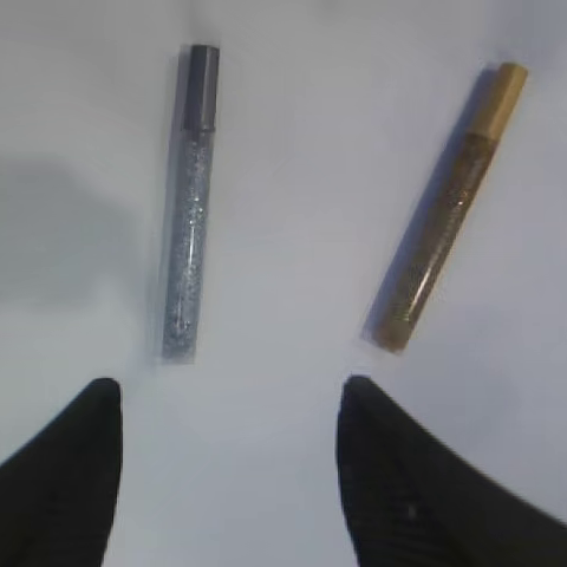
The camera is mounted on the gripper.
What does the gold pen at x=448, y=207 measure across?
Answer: around 0.013 m
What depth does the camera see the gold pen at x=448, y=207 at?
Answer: around 0.241 m
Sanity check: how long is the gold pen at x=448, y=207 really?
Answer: around 0.126 m
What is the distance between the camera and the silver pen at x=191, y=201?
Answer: around 0.233 m
